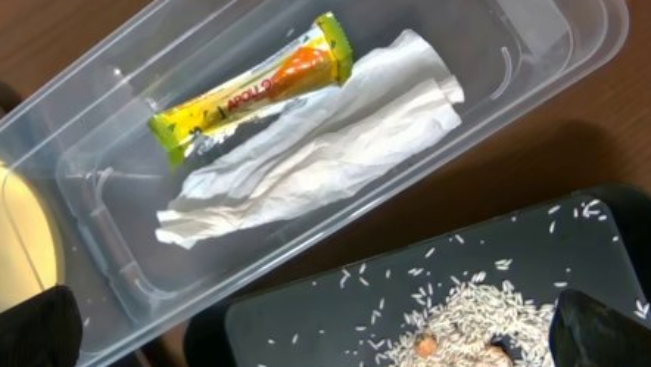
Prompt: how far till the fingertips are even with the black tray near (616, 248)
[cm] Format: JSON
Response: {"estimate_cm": 15.2}

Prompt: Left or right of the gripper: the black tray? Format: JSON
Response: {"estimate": "right"}

